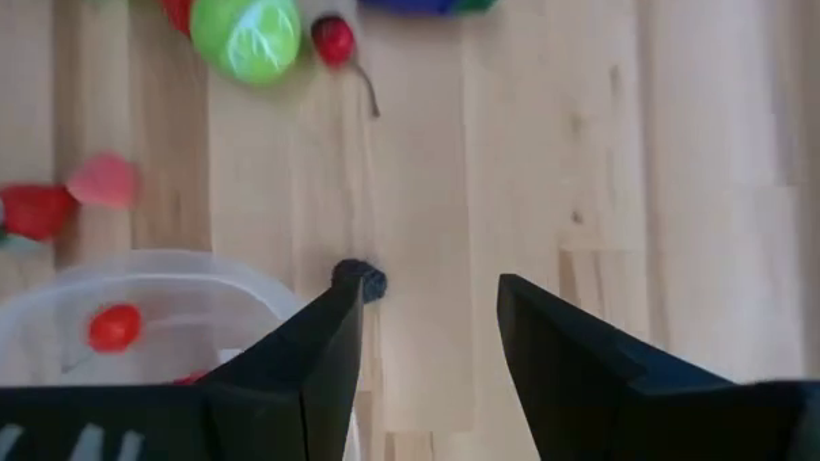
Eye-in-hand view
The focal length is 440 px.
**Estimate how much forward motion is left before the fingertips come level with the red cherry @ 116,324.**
0.09 m.

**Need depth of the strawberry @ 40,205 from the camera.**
0.21 m.

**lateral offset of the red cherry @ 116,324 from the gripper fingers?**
0.15 m to the left.

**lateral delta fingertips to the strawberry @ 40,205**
0.18 m to the left.

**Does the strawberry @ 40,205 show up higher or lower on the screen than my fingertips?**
Higher.

